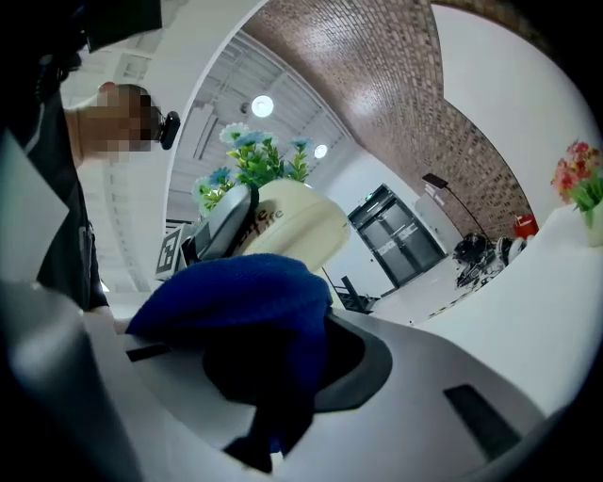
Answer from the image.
Work out how far the spot at (182,178) is from the camera's viewpoint. In feet, please. Roughly is fine. -> Around 13 ft
Judging by depth only, is the spot at (305,126) nearer to the viewer than the spot at (181,164)? Answer yes or no. -> No
Could you estimate how far the spot at (194,128) is from the camera? In feet, please. Roughly is fine. -> Around 9 ft
The spot at (363,154) vs the spot at (178,180): is the first one farther from the camera? Answer yes or no. -> Yes
